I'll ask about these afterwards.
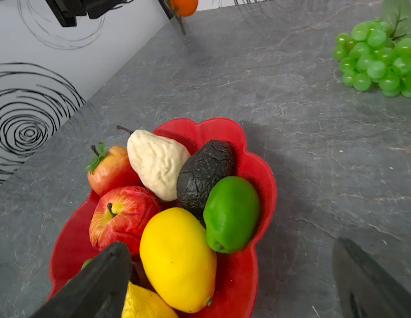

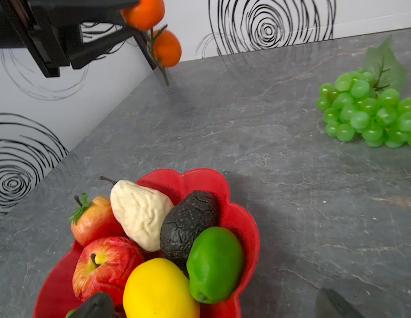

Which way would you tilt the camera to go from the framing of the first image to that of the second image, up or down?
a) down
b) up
b)

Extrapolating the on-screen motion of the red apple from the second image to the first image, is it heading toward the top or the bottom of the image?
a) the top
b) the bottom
a)

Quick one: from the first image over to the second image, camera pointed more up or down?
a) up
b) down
a)

